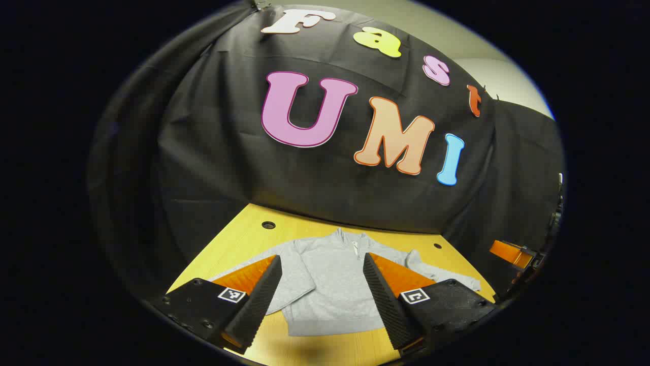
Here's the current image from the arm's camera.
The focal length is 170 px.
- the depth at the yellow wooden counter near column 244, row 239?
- approximately 45.2 cm
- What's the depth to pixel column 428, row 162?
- approximately 61.1 cm
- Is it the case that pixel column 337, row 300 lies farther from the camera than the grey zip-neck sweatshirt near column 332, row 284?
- no
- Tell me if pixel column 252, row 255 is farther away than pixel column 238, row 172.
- no
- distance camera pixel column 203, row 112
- approximately 42.0 cm
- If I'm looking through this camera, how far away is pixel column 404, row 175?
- approximately 62.9 cm
